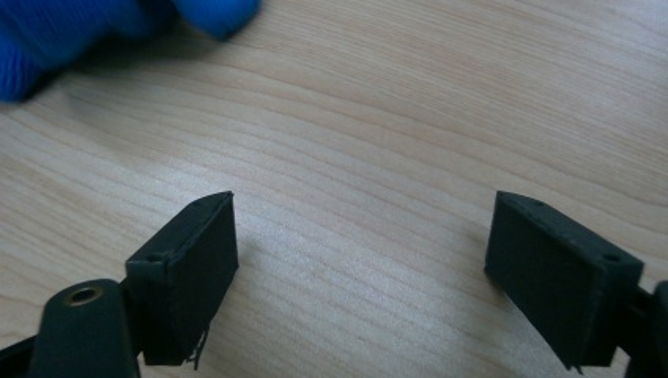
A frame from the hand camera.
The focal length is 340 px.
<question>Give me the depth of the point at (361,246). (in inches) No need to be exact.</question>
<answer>4 inches</answer>
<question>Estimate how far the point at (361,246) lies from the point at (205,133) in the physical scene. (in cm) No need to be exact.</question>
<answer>7 centimetres</answer>
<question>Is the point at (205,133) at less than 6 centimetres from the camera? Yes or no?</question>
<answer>no</answer>
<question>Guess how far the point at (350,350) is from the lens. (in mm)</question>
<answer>93 millimetres</answer>
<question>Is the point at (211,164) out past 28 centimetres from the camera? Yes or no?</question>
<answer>no</answer>
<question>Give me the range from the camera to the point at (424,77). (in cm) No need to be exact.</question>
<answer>14 centimetres</answer>
